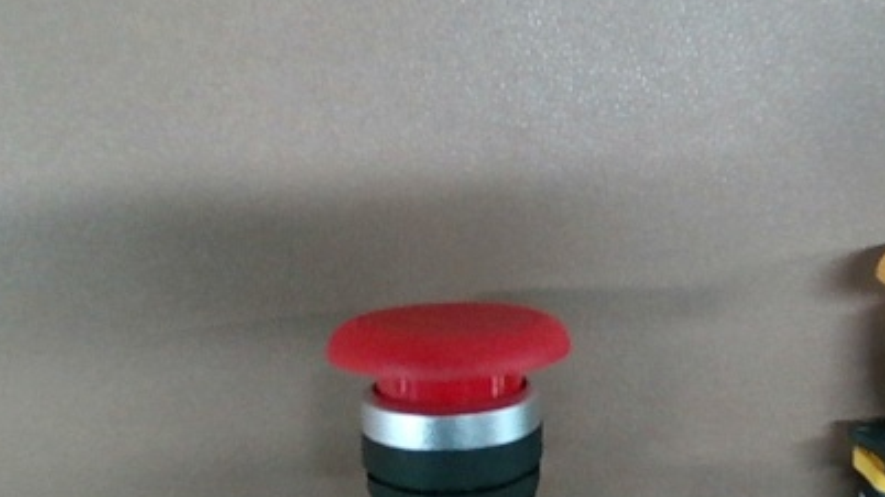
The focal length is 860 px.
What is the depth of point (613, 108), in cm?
15.9
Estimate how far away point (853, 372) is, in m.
0.17
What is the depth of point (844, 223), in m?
0.16
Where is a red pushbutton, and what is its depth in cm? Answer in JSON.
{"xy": [436, 357], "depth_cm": 12.5}
